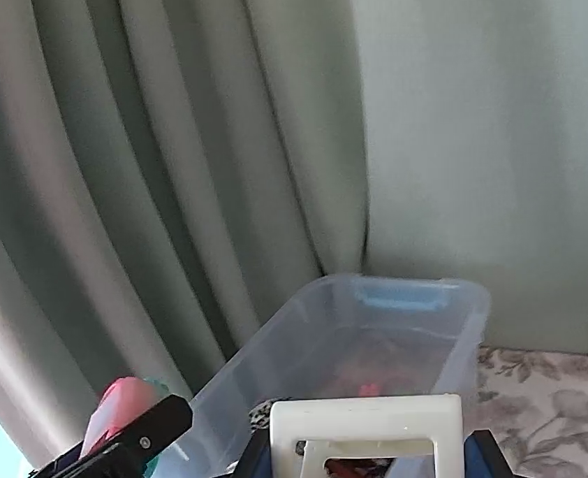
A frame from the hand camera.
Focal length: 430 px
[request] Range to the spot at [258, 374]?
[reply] 40.2 centimetres
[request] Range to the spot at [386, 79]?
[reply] 35.2 centimetres
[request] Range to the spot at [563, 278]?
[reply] 38.1 centimetres
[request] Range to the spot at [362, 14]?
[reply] 32.9 centimetres
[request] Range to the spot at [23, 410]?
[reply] 30.1 centimetres
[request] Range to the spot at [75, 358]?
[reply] 33.8 centimetres
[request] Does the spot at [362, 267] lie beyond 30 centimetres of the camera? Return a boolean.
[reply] true
